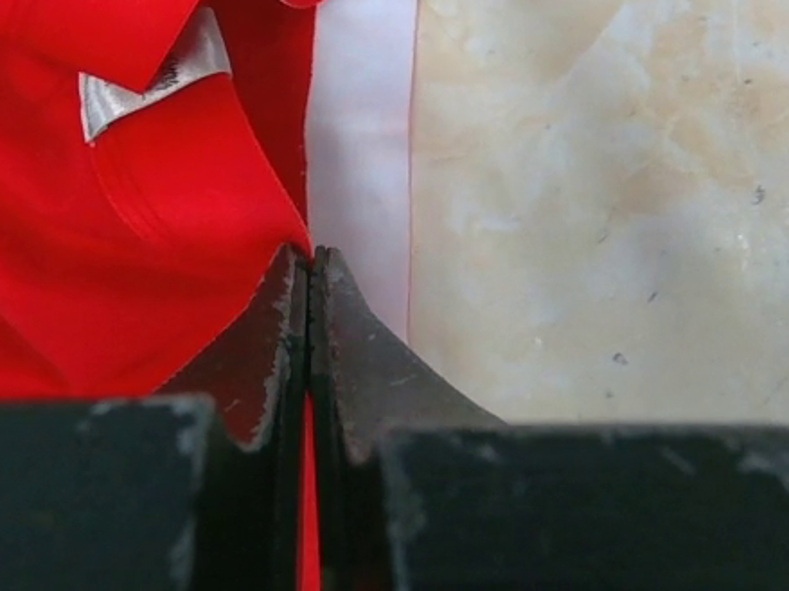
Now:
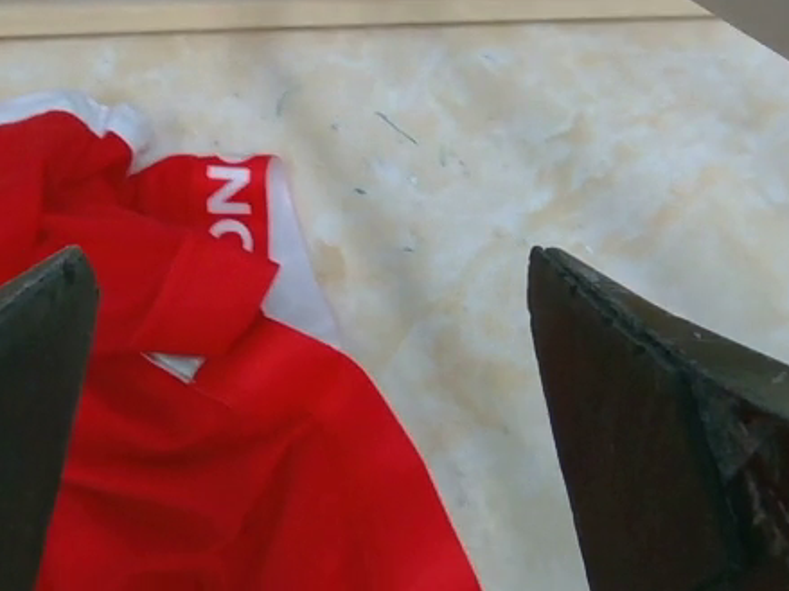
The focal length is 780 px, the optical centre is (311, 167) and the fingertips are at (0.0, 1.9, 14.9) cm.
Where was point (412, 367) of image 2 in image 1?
[610, 76]
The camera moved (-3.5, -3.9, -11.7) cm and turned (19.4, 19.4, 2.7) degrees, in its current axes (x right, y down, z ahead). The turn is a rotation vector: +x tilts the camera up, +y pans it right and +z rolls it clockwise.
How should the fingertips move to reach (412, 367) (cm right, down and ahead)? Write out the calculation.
Same point in image 1: (610, 76)
Lens distortion: small
Without the rotation = (610, 76) rotated by (-19.4, -19.4, -2.7) degrees = (334, 336)
Disparity in x = 334 − 412 = -78 px
Pixels from centre = 334 − 311 = 23 px
Depth = (focal length × move right − pixels from centre × move ahead) ÷ disparity = (780 × (-3.5) − 23 × (-11.7)) ÷ (-78) = (-2730 − (-269.1)) ÷ (-78) = -2460.9 ÷ (-78) = 31.6 cm
Right of the camera = (x − centre x) × depth ÷ focal length = (412 − 311) × 31.6 ÷ 780 = 4.1 cm
Down from the camera = (y − centre y) × depth ÷ focal length = (367 − 167) × 31.6 ÷ 780 = 8.1 cm
Offset = (right, down, depth) − fingertips = (4.1, 8.1, 31.6) − (0.0, 1.9, 14.9) = (4.1, 6.2, 16.7) cm
Between the fingers? no
